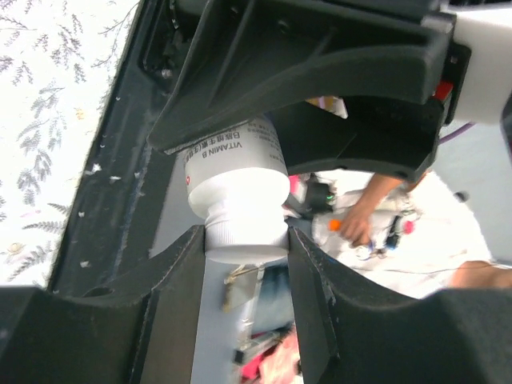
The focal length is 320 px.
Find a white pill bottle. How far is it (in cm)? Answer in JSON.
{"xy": [237, 182], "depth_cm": 13.5}
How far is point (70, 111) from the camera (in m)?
0.282
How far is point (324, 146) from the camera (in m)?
0.174
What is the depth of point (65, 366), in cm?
4.2
